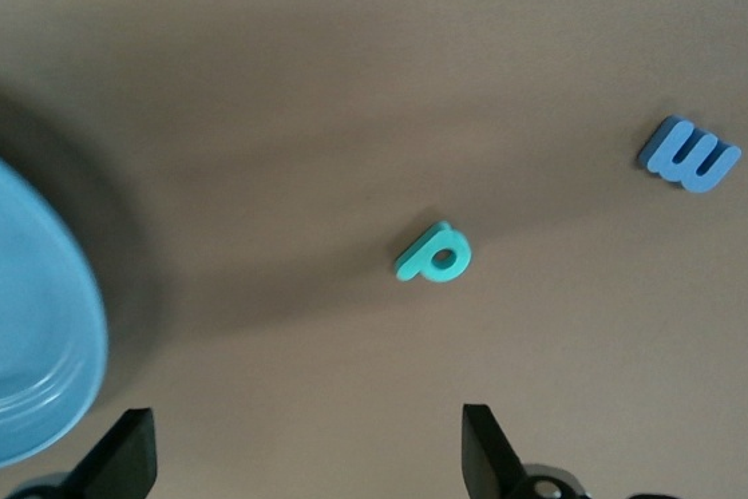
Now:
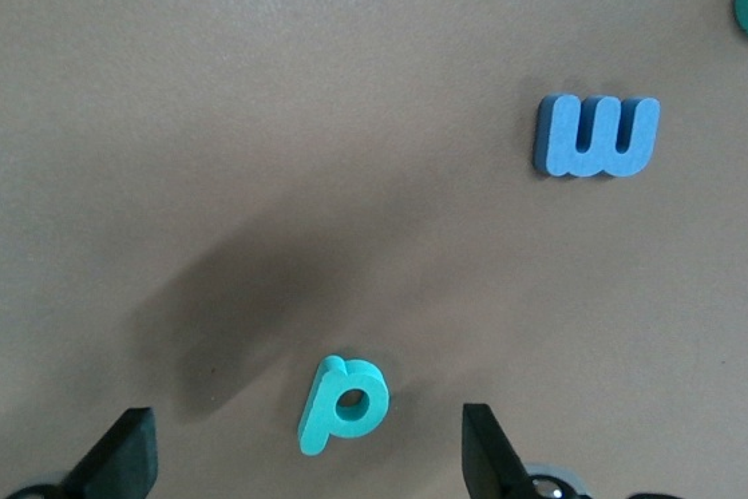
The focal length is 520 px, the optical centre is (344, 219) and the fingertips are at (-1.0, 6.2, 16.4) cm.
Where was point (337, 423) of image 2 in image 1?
[428, 267]
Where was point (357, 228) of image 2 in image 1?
[506, 147]
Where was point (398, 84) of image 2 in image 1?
[586, 65]
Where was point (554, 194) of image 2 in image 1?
[638, 182]
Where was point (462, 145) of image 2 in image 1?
[601, 123]
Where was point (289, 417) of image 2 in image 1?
[396, 249]
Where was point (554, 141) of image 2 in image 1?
[662, 148]
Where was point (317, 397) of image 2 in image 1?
[425, 245]
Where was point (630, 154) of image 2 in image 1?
[703, 179]
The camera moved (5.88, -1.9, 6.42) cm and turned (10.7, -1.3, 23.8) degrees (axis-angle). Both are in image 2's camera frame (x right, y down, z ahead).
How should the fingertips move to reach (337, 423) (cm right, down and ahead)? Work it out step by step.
In image 1: (428, 267)
Lens distortion: small
Corrected for the turn = (428, 267) rotated by (-10.7, 1.3, -23.8) degrees = (475, 323)
Parallax in x = 475 − 337 = 138 px
Pixels from centre = 475 − 344 = 131 px
Depth = (focal length × move right − pixels from centre × move ahead) / parallax = (520 × 5.88 − 131 × 6.42) / 138 = (3057.6 − 841.02) / 138 = 2216.58 / 138 = 16.1 cm
Right of the camera = (x − centre x) × depth / focal length = (337 − 344) × 16.1 / 520 = -0.2 cm
Down from the camera = (y − centre y) × depth / focal length = (423 − 219) × 16.1 / 520 = 6.3 cm
Offset = (right, down, depth) − fingertips = (-0.2, 6.3, 16.1) − (-1.0, 6.2, 16.4) = (0.8, 0.1, -0.3) cm
Would closing now pinch that exact spot? yes
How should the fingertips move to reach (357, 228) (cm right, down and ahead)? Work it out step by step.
In image 1: (506, 147)
Lens distortion: small
Corrected for the turn = (506, 147) rotated by (-10.7, 1.3, -23.8) degrees = (493, 181)
Parallax in x = 493 − 357 = 136 px
Pixels from centre = 493 − 344 = 149 px
Depth = (focal length × move right − pixels from centre × move ahead) / parallax = (520 × 5.88 − 149 × 6.42) / 136 = (3057.6 − 956.58) / 136 = 2101.02 / 136 = 15.4 cm
Right of the camera = (x − centre x) × depth / focal length = (357 − 344) × 15.4 / 520 = 0.4 cm
Down from the camera = (y − centre y) × depth / focal length = (228 − 219) × 15.4 / 520 = 0.3 cm
Offset = (right, down, depth) − fingertips = (0.4, 0.3, 15.4) − (-1.0, 6.2, 16.4) = (1.4, -5.9, -1.0) cm
Would closing now pinch that exact spot? no
